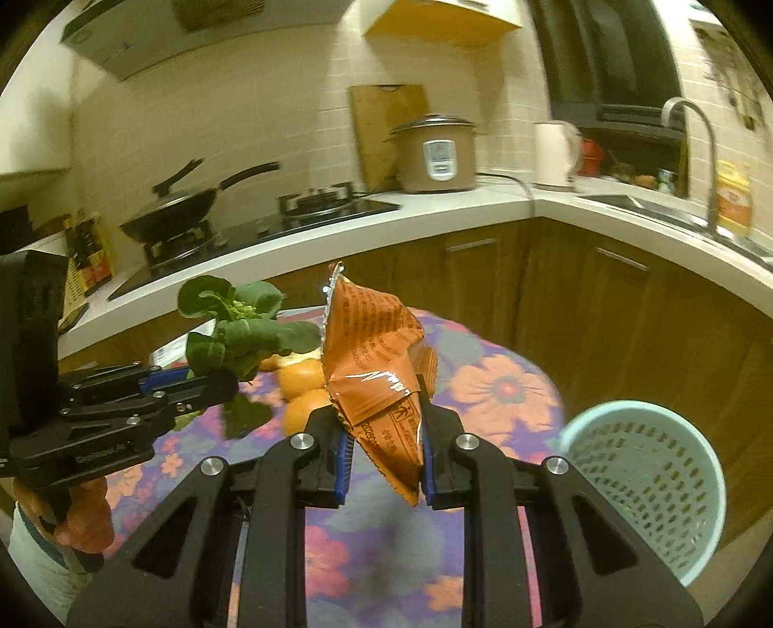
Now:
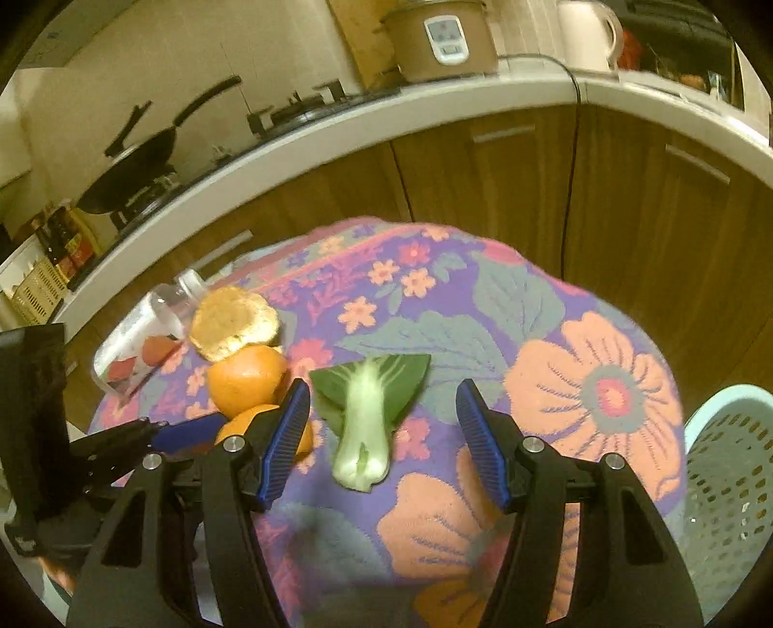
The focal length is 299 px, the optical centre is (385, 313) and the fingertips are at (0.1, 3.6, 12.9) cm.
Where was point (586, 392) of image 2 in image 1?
[493, 386]
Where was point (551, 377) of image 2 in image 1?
[473, 380]
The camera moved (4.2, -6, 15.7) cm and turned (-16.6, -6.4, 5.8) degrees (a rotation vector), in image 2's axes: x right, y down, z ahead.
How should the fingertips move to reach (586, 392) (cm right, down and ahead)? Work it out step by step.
Same point in image 1: (493, 386)
Lens distortion: large, but it mostly cancels out here
Without the rotation = (493, 386) rotated by (16.6, 6.4, -5.8) degrees = (532, 286)
Parallax in y = 286 − 392 = -106 px
Pixels from centre = 286 − 313 = -27 px
Depth = (focal length × move down − pixels from centre × move ahead) / parallax = (299 × (-6) − (-27) × 15.7) / (-106) = (-1794 − (-423.9)) / (-106) = -1370.1 / (-106) = 12.9 cm
Right of the camera ≈ 10.8 cm
Down from the camera ≈ 4.2 cm
From the fingertips = (right, down, depth) − fingertips = (10.8, 4.2, 12.9) − (0.1, 3.6, 12.9) = (10.7, 0.6, 0.0) cm
Between the fingers? no
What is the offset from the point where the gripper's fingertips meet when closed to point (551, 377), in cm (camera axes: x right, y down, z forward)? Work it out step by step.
Same point in image 1: (473, 380)
Lens distortion: large, but it mostly cancels out here
Without the rotation = (473, 380) rotated by (16.6, 6.4, -5.8) degrees = (511, 282)
Parallax in y = 282 − 377 = -95 px
Pixels from centre = 282 − 313 = -31 px
Depth = (focal length × move down − pixels from centre × move ahead) / parallax = (299 × (-6) − (-31) × 15.7) / (-95) = (-1794 − (-486.7)) / (-95) = -1307.3 / (-95) = 13.8 cm
Right of the camera ≈ 8.8 cm
Down from the camera ≈ 3.3 cm
From the fingertips = (right, down, depth) − fingertips = (8.8, 3.3, 13.8) − (0.1, 3.6, 12.9) = (8.7, -0.3, 0.9) cm
Between the fingers? no
